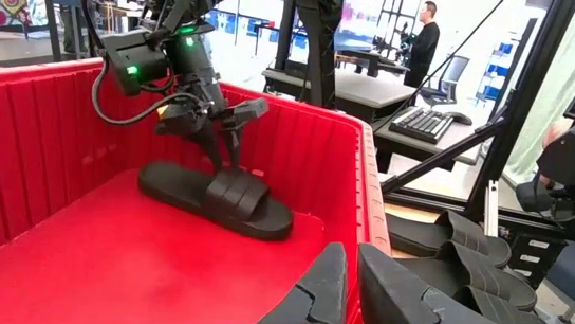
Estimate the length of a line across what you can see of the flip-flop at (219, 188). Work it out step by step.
True size ≈ 8.1 cm
Opposite edges: (207, 220), (228, 169)
Size in the image = √((228 − 207)² + (220 − 169)²) = 55 px
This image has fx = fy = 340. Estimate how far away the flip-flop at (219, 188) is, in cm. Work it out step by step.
Depth = focal length × true size / size in the image = 340 × 8.1 / 55 = 50.1 cm
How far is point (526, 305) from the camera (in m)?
0.509
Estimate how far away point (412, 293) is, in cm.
7.1
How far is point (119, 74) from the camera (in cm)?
42.5
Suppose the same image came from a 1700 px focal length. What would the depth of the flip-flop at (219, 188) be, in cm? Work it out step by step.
Depth = focal length × true size / size in the image = 1700 × 8.1 / 55 = 250.4 cm
